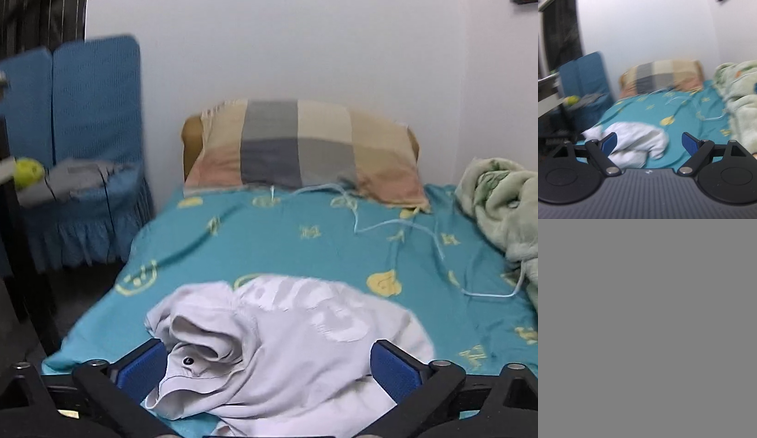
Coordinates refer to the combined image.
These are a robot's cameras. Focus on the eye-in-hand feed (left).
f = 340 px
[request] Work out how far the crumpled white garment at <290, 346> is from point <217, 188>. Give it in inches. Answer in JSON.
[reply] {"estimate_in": 27.1}
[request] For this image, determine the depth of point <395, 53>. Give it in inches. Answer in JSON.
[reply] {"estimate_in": 45.8}
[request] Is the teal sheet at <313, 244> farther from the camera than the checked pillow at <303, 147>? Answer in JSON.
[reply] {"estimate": false}
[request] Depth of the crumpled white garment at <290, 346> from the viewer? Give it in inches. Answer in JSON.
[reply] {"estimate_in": 11.0}
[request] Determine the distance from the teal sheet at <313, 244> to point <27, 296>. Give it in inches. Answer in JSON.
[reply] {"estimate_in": 26.8}
